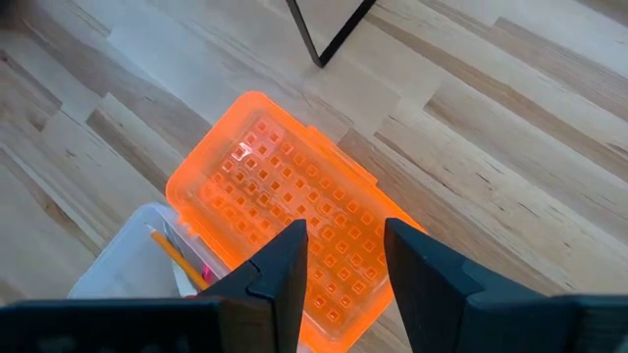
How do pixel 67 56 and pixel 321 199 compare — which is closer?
pixel 321 199

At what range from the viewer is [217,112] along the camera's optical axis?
332mm

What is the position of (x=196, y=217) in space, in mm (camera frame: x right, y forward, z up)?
(-119, 309, -38)

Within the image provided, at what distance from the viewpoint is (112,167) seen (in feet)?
1.131

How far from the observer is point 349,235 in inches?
11.36

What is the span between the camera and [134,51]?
1.177ft

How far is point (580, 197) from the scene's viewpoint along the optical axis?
268mm

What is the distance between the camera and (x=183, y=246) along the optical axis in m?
0.310

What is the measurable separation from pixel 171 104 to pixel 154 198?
103 mm

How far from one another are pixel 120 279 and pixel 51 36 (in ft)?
1.015

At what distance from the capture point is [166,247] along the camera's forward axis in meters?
0.297

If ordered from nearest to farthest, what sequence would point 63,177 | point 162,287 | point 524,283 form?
point 524,283
point 162,287
point 63,177

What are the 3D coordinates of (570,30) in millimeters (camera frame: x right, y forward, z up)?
(226, 283, 133)

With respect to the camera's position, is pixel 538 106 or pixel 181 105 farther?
pixel 181 105

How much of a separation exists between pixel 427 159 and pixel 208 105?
228 millimetres

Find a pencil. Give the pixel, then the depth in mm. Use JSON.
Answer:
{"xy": [178, 254], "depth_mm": 296}

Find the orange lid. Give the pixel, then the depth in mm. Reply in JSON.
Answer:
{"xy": [319, 218], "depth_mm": 295}

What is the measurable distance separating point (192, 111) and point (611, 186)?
1.297ft

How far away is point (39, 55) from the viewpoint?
0.381m
